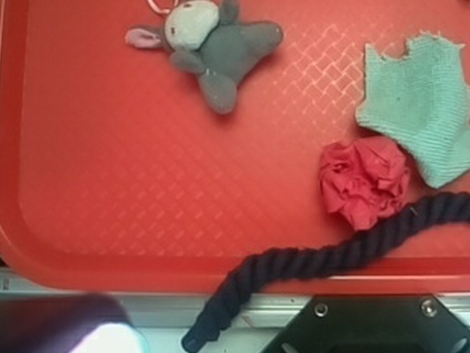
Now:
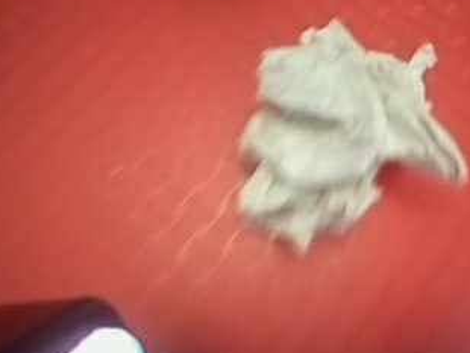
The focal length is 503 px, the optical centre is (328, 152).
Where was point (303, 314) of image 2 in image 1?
[469, 29]
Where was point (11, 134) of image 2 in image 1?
out of view
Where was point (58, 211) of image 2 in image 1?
out of view
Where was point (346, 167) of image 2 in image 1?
out of view
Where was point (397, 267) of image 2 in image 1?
out of view
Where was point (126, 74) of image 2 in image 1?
out of view
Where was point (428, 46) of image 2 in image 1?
out of view
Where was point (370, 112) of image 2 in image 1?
out of view
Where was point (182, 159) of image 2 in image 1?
out of view
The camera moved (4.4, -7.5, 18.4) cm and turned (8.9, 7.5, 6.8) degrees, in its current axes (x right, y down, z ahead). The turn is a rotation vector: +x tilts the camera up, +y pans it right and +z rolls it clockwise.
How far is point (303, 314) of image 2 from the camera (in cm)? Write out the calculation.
Same point in image 1: (469, 29)
Lens distortion: small
Without the rotation = (469, 29) rotated by (-8.9, -7.5, -6.8) degrees = (387, 100)
Shift in y = 100 - 314 = -214 px
Pixels from centre = 100 - 152 = -52 px
Depth = (focal length * move down - pixels from centre * move ahead) / shift = (503 * (-7.5) - (-52) * 18.4) / (-214) = (-3772.5 - (-956.8)) / (-214) = -2815.7 / (-214) = 13.2 cm
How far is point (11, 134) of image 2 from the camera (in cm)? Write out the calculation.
Same point in image 1: out of view, so can't triangulate
Estimated depth: about 13.3 cm
